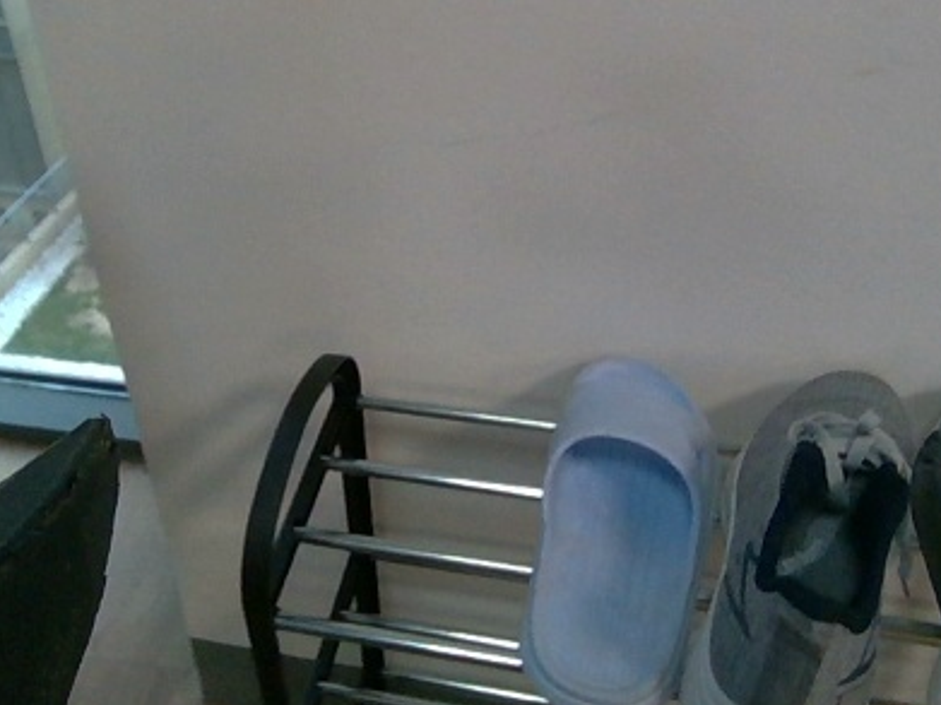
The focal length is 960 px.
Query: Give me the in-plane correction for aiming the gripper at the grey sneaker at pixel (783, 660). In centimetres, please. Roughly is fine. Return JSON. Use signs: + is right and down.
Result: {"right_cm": 13, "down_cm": 27}
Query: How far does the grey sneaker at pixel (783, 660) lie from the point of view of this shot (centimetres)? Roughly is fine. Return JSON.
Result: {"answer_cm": 39}
